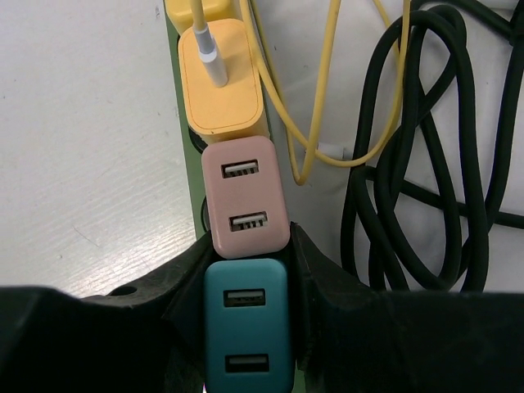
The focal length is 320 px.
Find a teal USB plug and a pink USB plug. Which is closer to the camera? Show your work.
Teal USB plug: pixel (246, 310), depth ≈ 4.1 cm
Pink USB plug: pixel (248, 216), depth ≈ 10.0 cm
Compare the depths: 4.1 < 10.0
Closer to the camera: teal USB plug
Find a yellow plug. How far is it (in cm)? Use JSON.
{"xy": [228, 112], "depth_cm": 10.0}
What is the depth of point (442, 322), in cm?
3.3
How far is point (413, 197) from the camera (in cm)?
16.9
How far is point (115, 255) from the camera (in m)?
0.176
